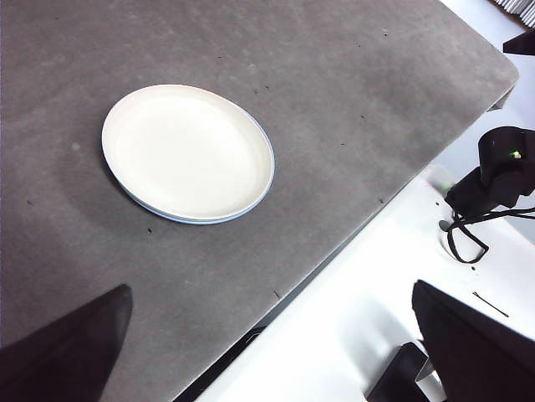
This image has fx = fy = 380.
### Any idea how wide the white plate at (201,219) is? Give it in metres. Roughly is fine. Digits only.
0.21

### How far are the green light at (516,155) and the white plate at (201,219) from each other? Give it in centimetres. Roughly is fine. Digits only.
39

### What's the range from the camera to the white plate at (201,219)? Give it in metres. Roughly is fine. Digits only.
0.43

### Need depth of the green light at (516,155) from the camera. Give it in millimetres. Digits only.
468

